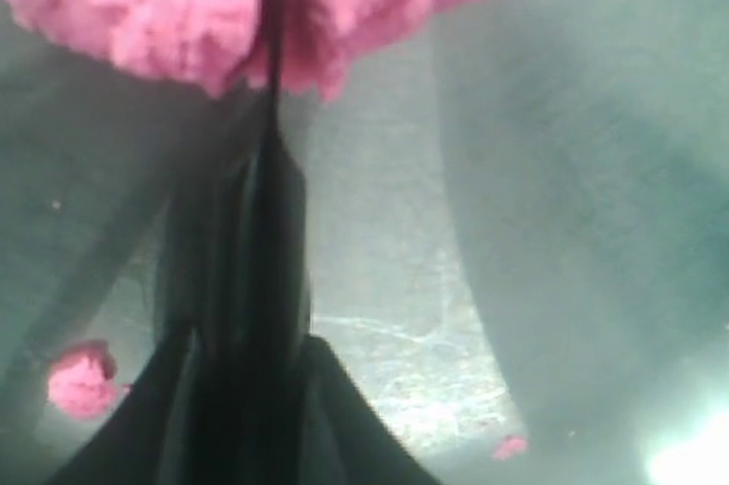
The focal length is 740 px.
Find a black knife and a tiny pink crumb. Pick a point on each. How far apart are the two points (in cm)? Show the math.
Black knife: pixel (273, 207), depth ≈ 10.5 cm
Tiny pink crumb: pixel (85, 380), depth ≈ 11.6 cm
Difference in the image plane ≈ 3.9 cm
Depth difference = 11.6 − 10.5 = 1.1 cm
Total distance = √(difference in the image plane² + depth difference²) = √(3.9² + 1.1²) = 4.1 cm
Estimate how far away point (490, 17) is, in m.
0.103
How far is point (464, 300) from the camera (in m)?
0.122
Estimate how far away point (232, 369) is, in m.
0.109
